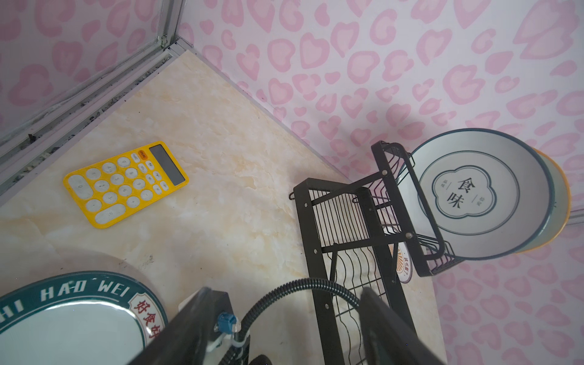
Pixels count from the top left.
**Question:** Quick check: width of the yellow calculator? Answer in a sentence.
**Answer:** The width of the yellow calculator is 8.6 cm.

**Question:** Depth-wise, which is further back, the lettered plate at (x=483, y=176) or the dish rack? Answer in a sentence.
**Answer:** Between the dish rack and the lettered plate at (x=483, y=176), the one that lies farther from the camera is the dish rack.

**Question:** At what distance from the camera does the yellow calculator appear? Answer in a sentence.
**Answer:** Along the camera's viewing axis, the yellow calculator is 30.4 cm out.

